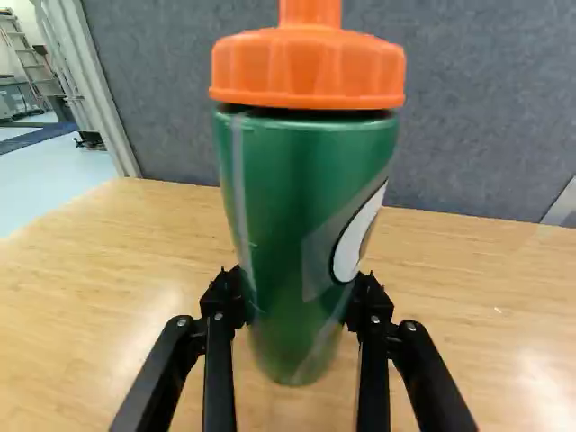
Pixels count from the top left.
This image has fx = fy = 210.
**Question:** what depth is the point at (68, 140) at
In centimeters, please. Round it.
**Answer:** ~285 cm

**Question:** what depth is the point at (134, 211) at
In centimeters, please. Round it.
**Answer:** ~36 cm

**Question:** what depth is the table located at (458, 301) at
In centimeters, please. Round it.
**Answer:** ~24 cm

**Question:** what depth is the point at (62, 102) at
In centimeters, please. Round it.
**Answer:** ~224 cm

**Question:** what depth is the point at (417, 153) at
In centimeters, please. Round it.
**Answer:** ~36 cm

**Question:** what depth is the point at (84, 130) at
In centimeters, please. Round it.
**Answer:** ~230 cm

